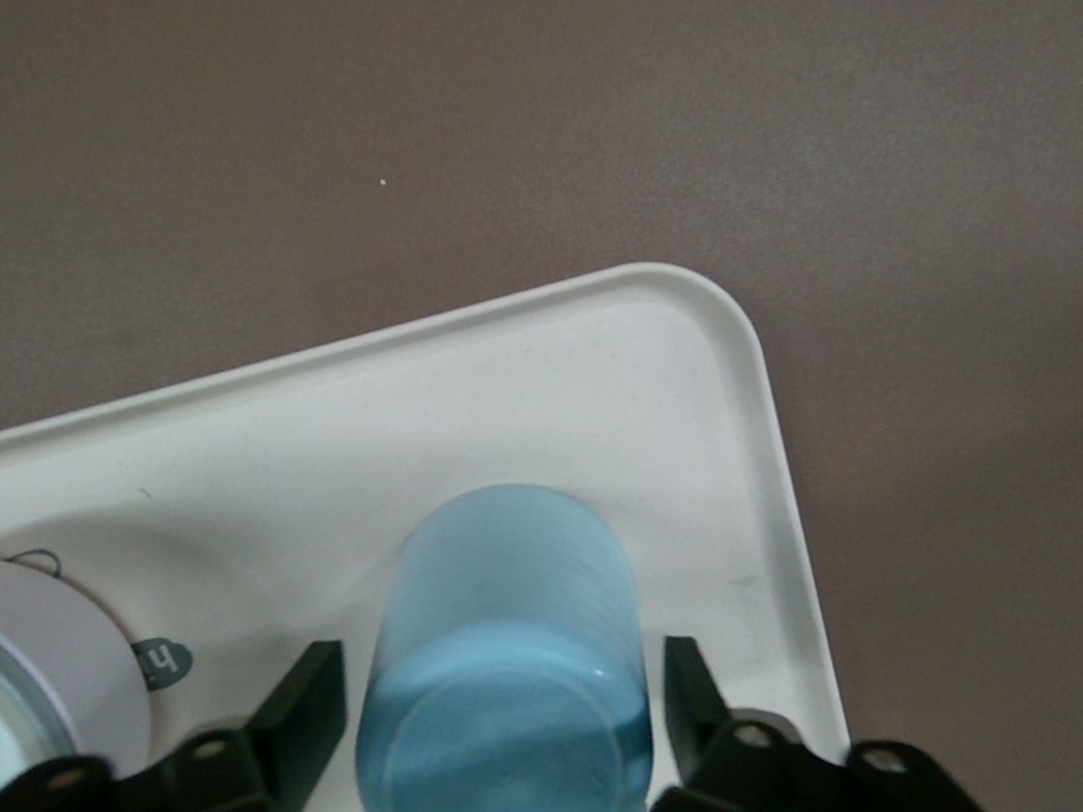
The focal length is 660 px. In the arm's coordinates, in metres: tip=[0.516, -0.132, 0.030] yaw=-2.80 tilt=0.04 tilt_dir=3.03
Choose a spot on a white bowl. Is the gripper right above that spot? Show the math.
White bowl: pixel (68, 662)
Spot straight below the gripper: (505, 661)
Offset right in the picture: about -0.107 m
Offset up in the picture: about 0.004 m
Picture right, in the arm's axes = (cos(yaw), sin(yaw)) = (cos(-2.80), sin(-2.80)) = (-0.942, -0.335)
Picture up, in the arm's axes = (-sin(yaw), cos(yaw)) = (0.335, -0.942)
Move = offset right * picture right + offset up * picture up = -0.107 * (-0.942, -0.335) + 0.004 * (0.335, -0.942) = (0.102, 0.032) m
New position = tip + move = (0.516, -0.132) + (0.102, 0.032) = (0.618, -0.100) m
Distance to move = sqrt(0.102^2 + 0.032^2) = 0.107 m
Lined up (within 0.02 m)? 0.107 >= 0.02, so no
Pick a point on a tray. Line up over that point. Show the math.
Tray: pixel (677, 374)
Spot straight below the gripper: (505, 661)
Offset right in the picture: about 0.052 m
Offset up in the picture: about 0.069 m
Picture right, in the arm's axes = (cos(yaw), sin(yaw)) = (cos(-2.80), sin(-2.80)) = (-0.942, -0.335)
Picture up, in the arm's axes = (-sin(yaw), cos(yaw)) = (0.335, -0.942)
Move = offset right * picture right + offset up * picture up = 0.052 * (-0.942, -0.335) + 0.069 * (0.335, -0.942) = (-0.026, -0.082) m
New position = tip + move = (0.516, -0.132) + (-0.026, -0.082) = (0.490, -0.214) m
Distance to move = sqrt((-0.026)^2 + (-0.082)^2) = 0.086 m
Already lined up (within 0.02 m)? 0.086 >= 0.02, so no
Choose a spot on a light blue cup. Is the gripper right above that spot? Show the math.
Light blue cup: pixel (510, 643)
Spot straight below the gripper: (505, 661)
Offset right in the picture: about 0.003 m
Offset up in the picture: about 0.026 m
Picture right, in the arm's axes = (cos(yaw), sin(yaw)) = (cos(-2.80), sin(-2.80)) = (-0.942, -0.335)
Picture up, in the arm's axes = (-sin(yaw), cos(yaw)) = (0.335, -0.942)
Move = offset right * picture right + offset up * picture up = 0.003 * (-0.942, -0.335) + 0.026 * (0.335, -0.942) = (0.006, -0.025) m
New position = tip + move = (0.516, -0.132) + (0.006, -0.025) = (0.522, -0.157) m
Distance to move = sqrt(0.006^2 + (-0.025)^2) = 0.026 m
Lined up (within 0.02 m)? 0.026 >= 0.02, so no
